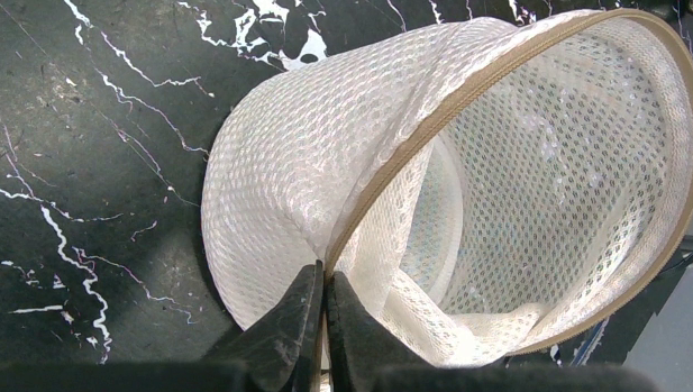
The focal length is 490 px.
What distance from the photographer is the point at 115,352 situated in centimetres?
20.9

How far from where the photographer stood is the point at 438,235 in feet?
0.76

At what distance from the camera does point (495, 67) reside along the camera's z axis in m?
0.13

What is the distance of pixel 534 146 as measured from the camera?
0.663 feet

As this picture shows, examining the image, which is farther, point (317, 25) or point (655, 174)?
point (317, 25)

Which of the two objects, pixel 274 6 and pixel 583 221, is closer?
pixel 583 221

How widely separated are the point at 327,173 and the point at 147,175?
0.10 m

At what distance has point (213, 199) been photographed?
0.22 m

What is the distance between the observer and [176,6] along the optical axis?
218 millimetres

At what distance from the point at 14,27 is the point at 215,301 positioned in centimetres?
14.2

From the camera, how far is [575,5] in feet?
1.20

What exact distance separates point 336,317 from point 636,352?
44.6cm

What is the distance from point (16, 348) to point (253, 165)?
0.12 m

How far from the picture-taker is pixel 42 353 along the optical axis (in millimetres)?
194

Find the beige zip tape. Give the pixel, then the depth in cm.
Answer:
(426, 129), 12.7 cm

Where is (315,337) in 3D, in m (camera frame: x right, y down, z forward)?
(-0.006, 0.026, 0.088)

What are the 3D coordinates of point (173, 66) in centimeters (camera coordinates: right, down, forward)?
(-7.8, -5.8, 21.8)

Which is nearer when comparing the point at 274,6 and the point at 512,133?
the point at 512,133
